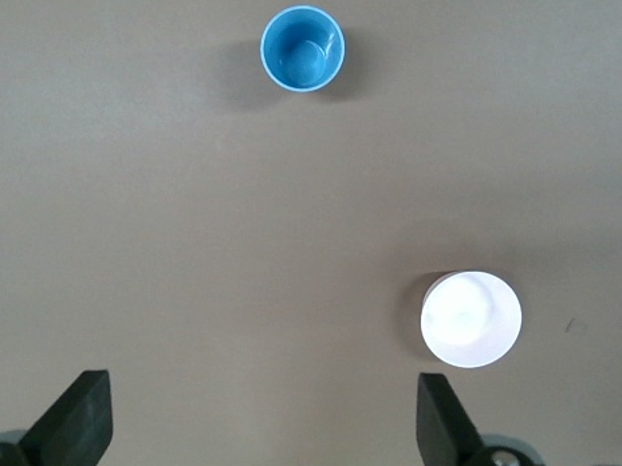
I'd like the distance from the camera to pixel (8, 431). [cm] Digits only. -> 69.3
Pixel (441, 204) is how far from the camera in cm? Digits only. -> 64.2
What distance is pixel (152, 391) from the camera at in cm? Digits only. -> 68.6
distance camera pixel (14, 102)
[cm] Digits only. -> 61.1
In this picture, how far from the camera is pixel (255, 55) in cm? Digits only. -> 60.5
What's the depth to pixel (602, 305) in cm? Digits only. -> 67.0
